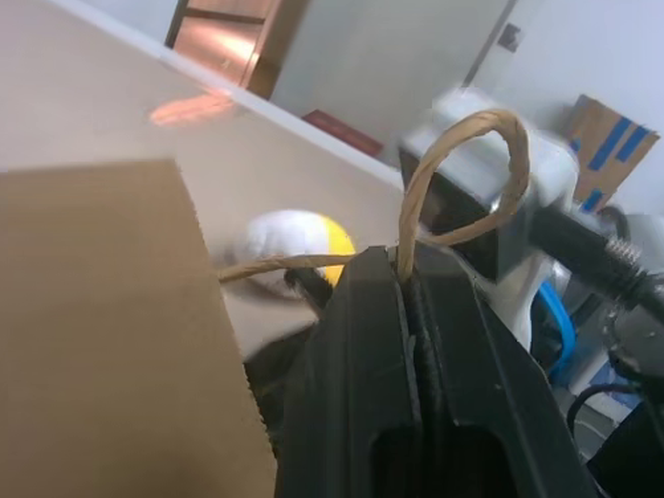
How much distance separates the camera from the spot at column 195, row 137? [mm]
around 545 millimeters
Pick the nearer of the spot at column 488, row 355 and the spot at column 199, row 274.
the spot at column 488, row 355
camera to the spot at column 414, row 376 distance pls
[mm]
around 61 millimeters
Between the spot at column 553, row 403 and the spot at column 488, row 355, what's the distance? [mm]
around 9 millimeters
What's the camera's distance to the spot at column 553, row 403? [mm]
around 62 millimeters
